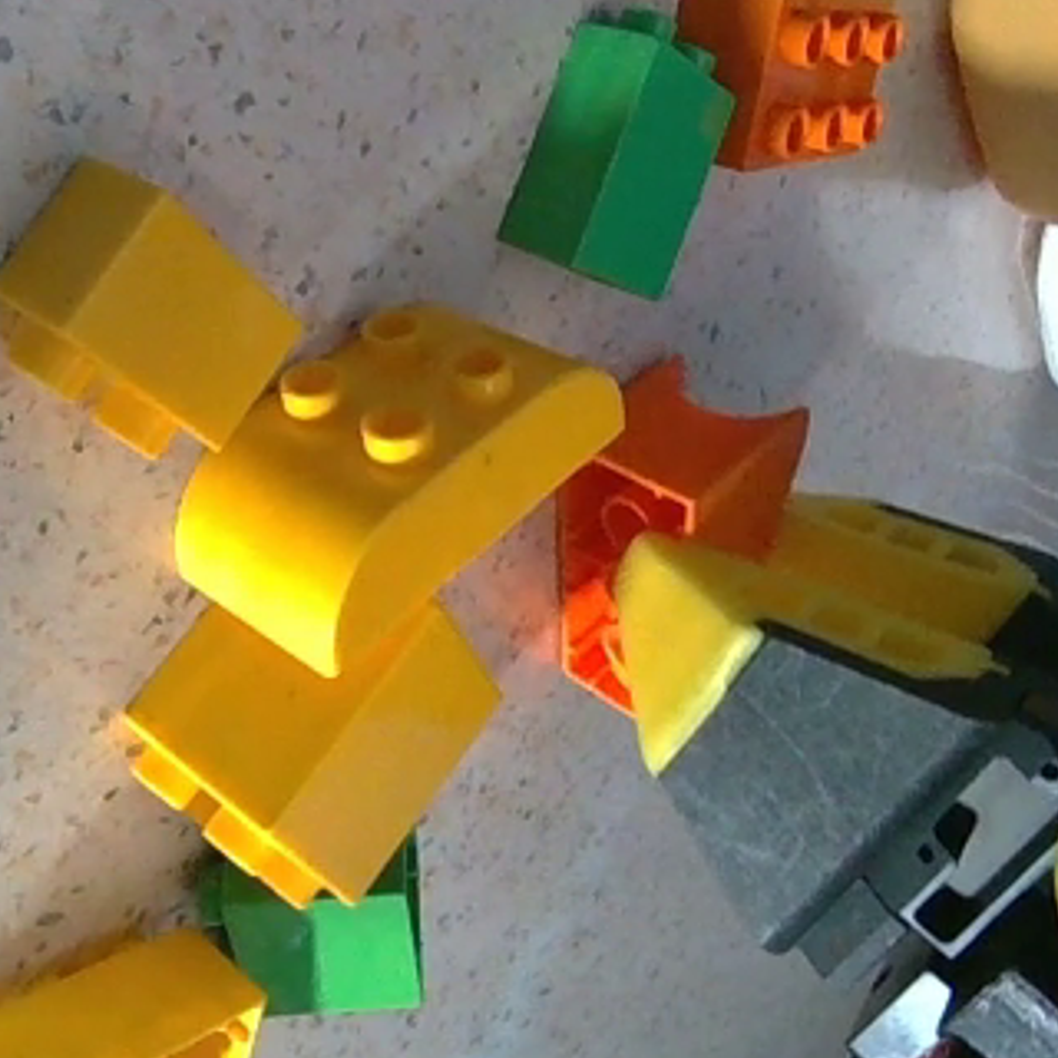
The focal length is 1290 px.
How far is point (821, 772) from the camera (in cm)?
20.1
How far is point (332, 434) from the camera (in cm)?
17.2
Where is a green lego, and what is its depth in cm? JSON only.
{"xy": [639, 114], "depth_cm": 20.2}
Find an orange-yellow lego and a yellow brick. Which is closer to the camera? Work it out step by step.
Orange-yellow lego: pixel (130, 1049), depth ≈ 17.5 cm
Yellow brick: pixel (137, 315), depth ≈ 14.1 cm
Depths: 14.1 < 17.5
Closer: yellow brick
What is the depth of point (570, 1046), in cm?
36.5
